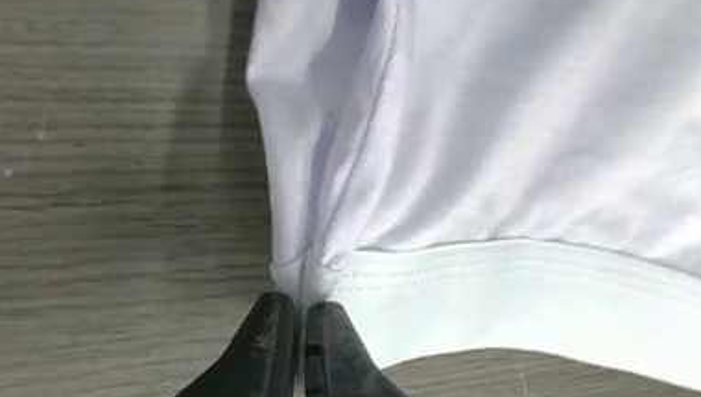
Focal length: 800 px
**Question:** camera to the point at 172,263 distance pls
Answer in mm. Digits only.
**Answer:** 167

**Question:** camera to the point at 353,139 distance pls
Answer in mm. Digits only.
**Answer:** 148

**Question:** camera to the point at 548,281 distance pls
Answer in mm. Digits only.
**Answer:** 196

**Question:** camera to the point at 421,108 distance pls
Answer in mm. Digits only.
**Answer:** 169

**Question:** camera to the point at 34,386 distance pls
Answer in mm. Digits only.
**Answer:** 163

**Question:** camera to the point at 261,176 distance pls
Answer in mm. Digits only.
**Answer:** 169

